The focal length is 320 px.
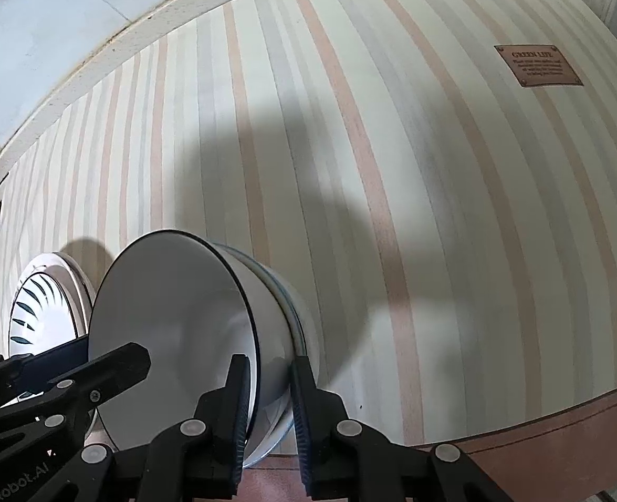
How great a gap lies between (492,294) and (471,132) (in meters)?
0.109

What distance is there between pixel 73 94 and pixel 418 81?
0.470 metres

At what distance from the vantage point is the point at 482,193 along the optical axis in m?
0.185

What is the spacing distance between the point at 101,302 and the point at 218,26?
1.072 ft

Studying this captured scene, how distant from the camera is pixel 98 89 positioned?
0.351 meters

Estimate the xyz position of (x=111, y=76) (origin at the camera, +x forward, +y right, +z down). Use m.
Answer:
(0.346, -0.267, -0.258)

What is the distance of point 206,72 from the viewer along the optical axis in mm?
280

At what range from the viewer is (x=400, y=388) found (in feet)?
0.579

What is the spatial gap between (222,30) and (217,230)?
241mm

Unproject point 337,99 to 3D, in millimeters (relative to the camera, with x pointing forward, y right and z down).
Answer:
(229, 25, -117)

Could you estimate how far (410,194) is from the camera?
0.652ft

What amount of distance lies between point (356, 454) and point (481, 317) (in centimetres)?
14.1

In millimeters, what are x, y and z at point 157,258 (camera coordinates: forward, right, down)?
(147, -74, 3)

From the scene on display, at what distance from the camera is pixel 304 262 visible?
0.210 m

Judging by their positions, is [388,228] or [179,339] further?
[388,228]

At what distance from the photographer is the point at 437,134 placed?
201mm

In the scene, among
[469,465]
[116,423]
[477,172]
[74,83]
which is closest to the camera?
[469,465]

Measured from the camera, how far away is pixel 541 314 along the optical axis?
15.9 cm

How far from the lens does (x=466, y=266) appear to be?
0.591ft

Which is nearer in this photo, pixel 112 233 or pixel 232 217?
pixel 232 217

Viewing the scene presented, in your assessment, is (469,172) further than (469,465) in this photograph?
Yes

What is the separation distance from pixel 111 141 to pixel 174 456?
0.362 metres

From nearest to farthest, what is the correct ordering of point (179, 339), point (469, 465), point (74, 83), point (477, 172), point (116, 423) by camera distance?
point (469, 465) < point (116, 423) < point (179, 339) < point (477, 172) < point (74, 83)
